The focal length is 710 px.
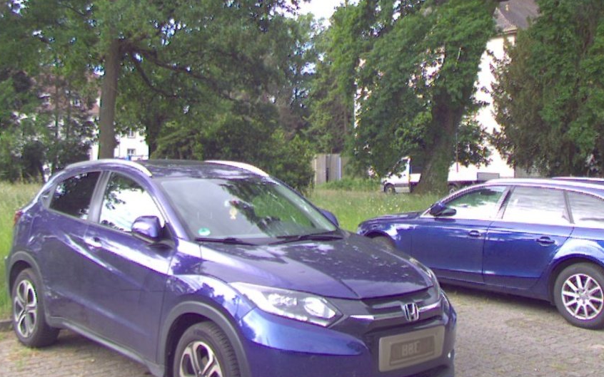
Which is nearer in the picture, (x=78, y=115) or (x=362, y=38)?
(x=362, y=38)

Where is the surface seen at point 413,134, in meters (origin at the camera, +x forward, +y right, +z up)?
(45.76, 7.09, 3.36)

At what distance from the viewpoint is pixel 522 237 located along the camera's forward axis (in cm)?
779

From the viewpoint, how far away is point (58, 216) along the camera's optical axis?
574 centimetres

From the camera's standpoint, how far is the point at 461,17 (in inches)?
885

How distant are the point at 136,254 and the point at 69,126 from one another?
137ft

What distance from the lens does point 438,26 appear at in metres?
22.5

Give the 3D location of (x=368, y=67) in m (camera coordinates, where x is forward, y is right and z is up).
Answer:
(27.85, 2.57, 4.60)

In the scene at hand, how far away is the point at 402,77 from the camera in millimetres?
23624

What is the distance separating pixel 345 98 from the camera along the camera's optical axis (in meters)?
30.0

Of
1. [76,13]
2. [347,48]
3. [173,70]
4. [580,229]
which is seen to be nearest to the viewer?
[580,229]

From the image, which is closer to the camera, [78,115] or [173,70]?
[173,70]

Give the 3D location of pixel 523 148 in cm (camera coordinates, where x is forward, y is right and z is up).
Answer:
(4513, 1387, 243)

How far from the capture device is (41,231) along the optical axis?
19.1ft

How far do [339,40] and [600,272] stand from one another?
26.9 m

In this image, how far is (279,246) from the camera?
4.38m

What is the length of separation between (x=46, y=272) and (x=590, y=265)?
17.0 feet

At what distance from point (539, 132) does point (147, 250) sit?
4155 centimetres

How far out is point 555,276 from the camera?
762 cm

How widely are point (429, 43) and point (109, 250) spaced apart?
19.6m

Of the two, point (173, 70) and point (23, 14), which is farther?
point (173, 70)

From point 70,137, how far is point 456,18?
28.3m

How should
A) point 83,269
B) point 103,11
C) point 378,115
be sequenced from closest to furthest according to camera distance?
point 83,269 → point 103,11 → point 378,115
